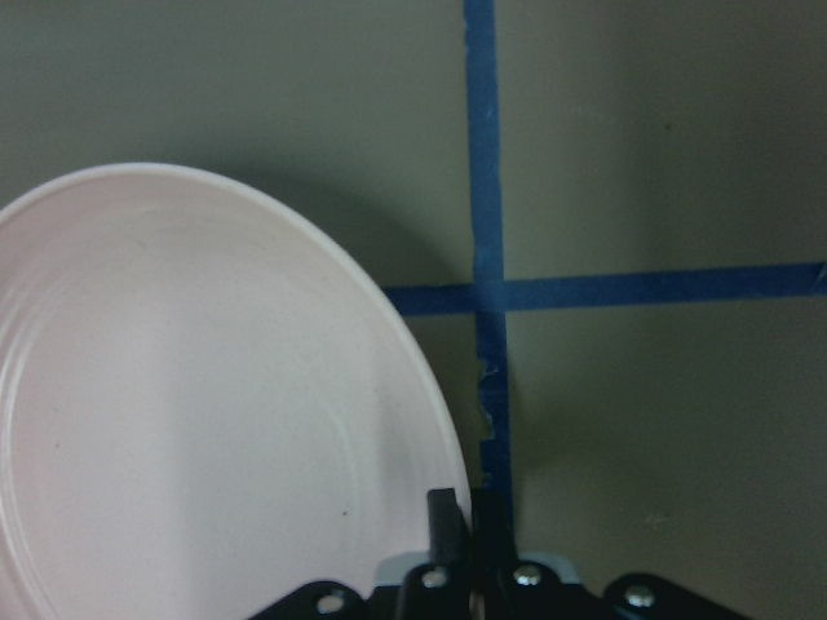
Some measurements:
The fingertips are 5.1 centimetres off the table.
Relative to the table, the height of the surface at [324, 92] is 0.0 centimetres.
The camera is 20.8 centimetres above the table.
